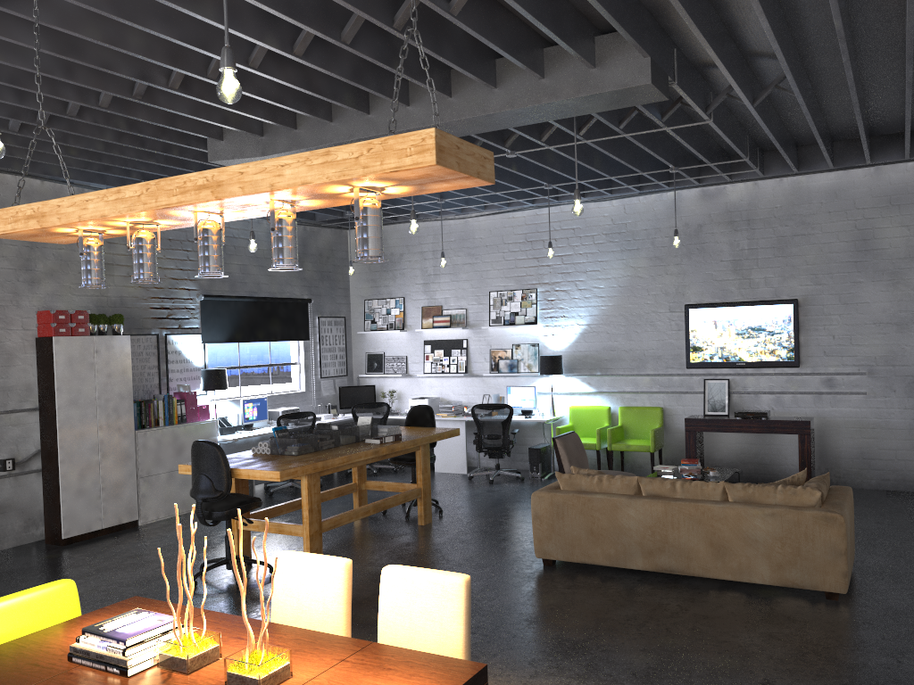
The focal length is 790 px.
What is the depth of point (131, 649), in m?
2.898
